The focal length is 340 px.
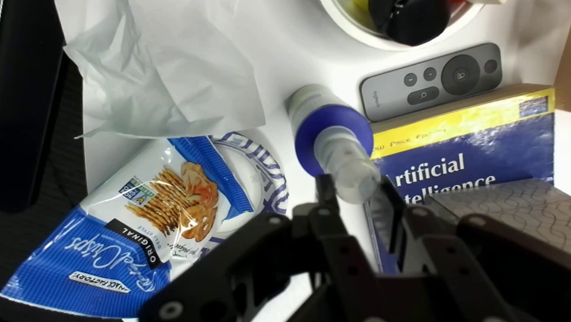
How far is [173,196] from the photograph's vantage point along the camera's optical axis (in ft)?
0.961

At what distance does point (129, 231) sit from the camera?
0.961ft

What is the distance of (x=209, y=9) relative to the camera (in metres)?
0.311

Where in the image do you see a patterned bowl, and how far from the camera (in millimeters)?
(273, 177), 324 millimeters

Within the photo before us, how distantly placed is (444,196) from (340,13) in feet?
0.631

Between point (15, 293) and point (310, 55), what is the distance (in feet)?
0.997

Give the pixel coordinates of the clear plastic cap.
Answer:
(353, 170)

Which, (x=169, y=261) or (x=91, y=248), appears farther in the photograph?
(x=169, y=261)

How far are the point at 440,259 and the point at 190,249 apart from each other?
267mm

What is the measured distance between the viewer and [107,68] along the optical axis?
29.2 centimetres

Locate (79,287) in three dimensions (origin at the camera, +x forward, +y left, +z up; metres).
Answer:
(0.282, 0.169, -0.104)

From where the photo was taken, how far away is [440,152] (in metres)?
0.318

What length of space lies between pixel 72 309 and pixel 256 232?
0.249 metres

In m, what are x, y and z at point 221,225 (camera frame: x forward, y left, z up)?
(0.374, 0.070, -0.070)

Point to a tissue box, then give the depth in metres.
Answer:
(514, 210), 0.275 metres

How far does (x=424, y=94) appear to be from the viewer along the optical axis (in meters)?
0.336

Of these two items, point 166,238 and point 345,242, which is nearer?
point 345,242

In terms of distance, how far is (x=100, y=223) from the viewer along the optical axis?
0.901 ft

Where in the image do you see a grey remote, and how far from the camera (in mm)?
[433,82], 333 mm

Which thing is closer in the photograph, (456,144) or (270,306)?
(456,144)

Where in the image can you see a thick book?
(435,161)

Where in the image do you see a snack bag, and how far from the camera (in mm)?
(143, 224), 295 mm

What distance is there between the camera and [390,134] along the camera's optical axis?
1.016ft
